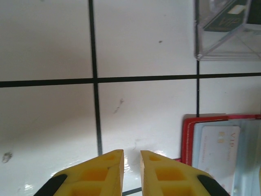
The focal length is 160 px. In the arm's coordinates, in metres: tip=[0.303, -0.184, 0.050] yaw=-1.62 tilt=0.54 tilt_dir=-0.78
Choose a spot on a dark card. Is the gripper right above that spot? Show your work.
Dark card: pixel (226, 18)
Going straight down, the gripper lands at: (112, 137)
Error right in the image ≈ 0.096 m
Error up in the image ≈ 0.101 m
Image right, in the arm's axes = (cos(yaw), sin(yaw)) = (cos(-1.62), sin(-1.62)) = (-0.049, -0.999)
Image up, in the arm's axes = (-sin(yaw), cos(yaw)) = (0.999, -0.049)
Move = error right · image right + error up · image up = 0.096 · (-0.049, -0.999) + 0.101 · (0.999, -0.049) = (0.096, -0.101) m
Goal = tip + move = (0.303, -0.184) + (0.096, -0.101) = (0.399, -0.285) m
Distance to move = √(0.096² + (-0.101)²) = 0.139 m
Lined up (within 0.02 m)? 0.139 ≥ 0.02, so no
